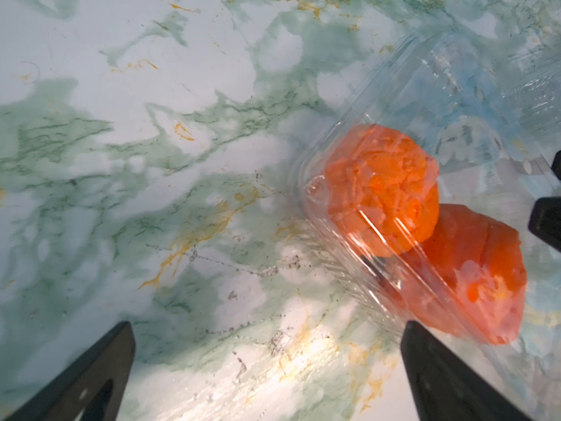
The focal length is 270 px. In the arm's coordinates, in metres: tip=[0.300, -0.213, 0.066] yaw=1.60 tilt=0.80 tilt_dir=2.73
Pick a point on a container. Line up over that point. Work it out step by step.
Container: at (511, 313)
Where the gripper would land: (220, 307)
Gap right in the image ≈ 0.137 m
Gap up in the image ≈ -0.003 m
Image right, in the arm's axes = (cos(yaw), sin(yaw)) = (cos(1.60), sin(1.60)) = (-0.029, 1.000)
Image up, in the arm's axes = (-sin(yaw), cos(yaw)) = (-1.000, -0.029)
Move = gap right × image right + gap up × image up = 0.137 × (-0.029, 1.000) + (-0.003) × (-1.000, -0.029) = (-0.001, 0.137) m
Goal = tip + move = (0.300, -0.213) + (-0.001, 0.137) = (0.299, -0.076) m
Distance to move = √((-0.001)² + 0.137²) = 0.137 m
Lined up before the move (within 0.02 m)? 0.137 ≥ 0.02, so no
